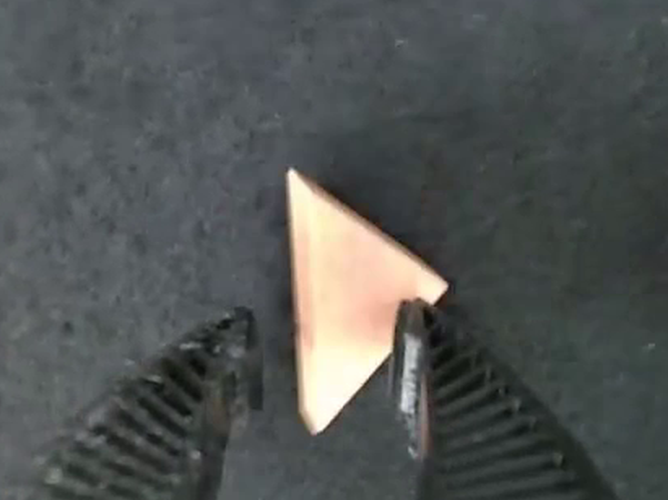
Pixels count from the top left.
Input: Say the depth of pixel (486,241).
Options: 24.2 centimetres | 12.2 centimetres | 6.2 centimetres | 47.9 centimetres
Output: 12.2 centimetres
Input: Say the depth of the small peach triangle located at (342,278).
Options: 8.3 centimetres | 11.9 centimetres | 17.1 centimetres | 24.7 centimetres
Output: 11.9 centimetres
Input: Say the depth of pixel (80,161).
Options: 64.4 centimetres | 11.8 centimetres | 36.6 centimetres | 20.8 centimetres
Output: 11.8 centimetres
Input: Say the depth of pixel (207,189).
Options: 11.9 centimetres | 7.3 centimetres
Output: 11.9 centimetres
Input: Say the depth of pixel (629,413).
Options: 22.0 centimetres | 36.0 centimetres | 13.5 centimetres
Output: 13.5 centimetres
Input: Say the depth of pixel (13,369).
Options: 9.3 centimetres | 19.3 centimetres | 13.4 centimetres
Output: 13.4 centimetres
